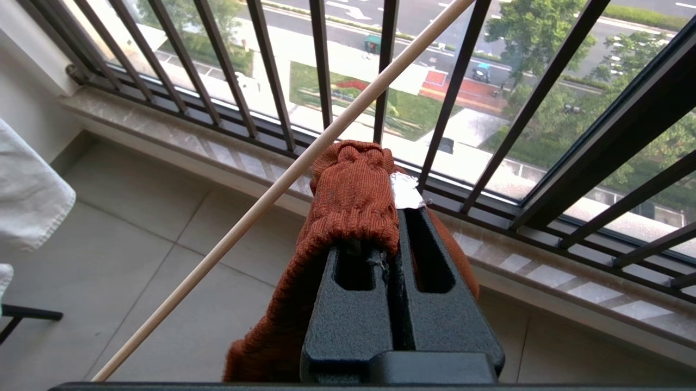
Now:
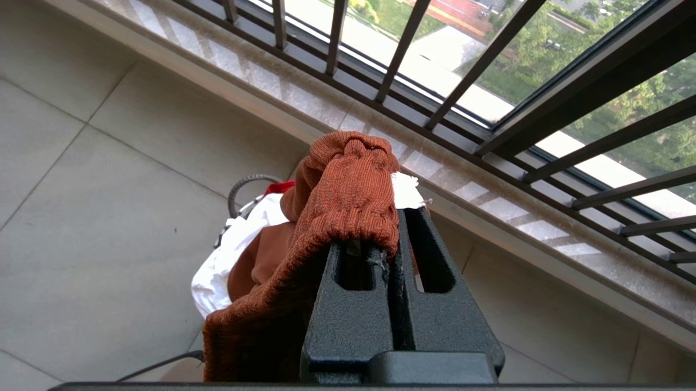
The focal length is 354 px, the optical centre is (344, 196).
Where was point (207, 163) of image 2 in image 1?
[274, 264]
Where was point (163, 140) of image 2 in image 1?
[237, 249]
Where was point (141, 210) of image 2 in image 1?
[221, 313]
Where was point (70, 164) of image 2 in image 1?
[162, 279]
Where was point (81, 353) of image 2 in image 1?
out of view
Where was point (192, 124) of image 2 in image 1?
[260, 232]
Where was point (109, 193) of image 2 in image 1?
[193, 300]
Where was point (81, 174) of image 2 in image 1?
[171, 286]
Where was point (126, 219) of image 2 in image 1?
[208, 322]
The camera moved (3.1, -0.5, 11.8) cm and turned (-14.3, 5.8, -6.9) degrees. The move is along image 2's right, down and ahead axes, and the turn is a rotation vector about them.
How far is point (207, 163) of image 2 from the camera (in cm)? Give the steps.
Match in image 1: (274, 264)
Lens distortion: small
With the camera's turn undone = (274, 264) rotated by (14.3, -5.8, 6.9) degrees = (235, 164)
Parallax in x = 235 - 207 = 28 px
Pixels from centre = 235 - 344 = -109 px
Depth = (focal length * move right - pixels from centre * move ahead) / parallax = (354 * 3.1 - (-109) * 11.8) / 28 = (1097.4 - (-1286.2)) / 28 = 2383.6 / 28 = 85.1 cm
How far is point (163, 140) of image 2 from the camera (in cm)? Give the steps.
Match in image 1: (237, 249)
Lens distortion: small
With the camera's turn undone = (237, 249) rotated by (14.3, -5.8, 6.9) degrees = (196, 145)
Parallax in x = 196 - 163 = 33 px
Pixels from centre = 196 - 344 = -148 px
Depth = (focal length * move right - pixels from centre * move ahead) / parallax = (354 * 3.1 - (-148) * 11.8) / 33 = (1097.4 - (-1746.4)) / 33 = 2843.8 / 33 = 86.2 cm
